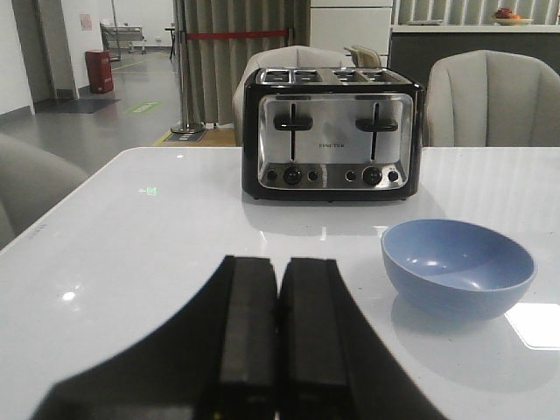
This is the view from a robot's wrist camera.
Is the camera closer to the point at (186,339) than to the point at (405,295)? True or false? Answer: true
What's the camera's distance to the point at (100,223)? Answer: approx. 59 centimeters
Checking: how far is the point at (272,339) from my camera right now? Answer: approx. 8 centimeters
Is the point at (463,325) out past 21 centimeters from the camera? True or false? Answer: true
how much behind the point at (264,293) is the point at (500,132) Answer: approx. 126 centimeters
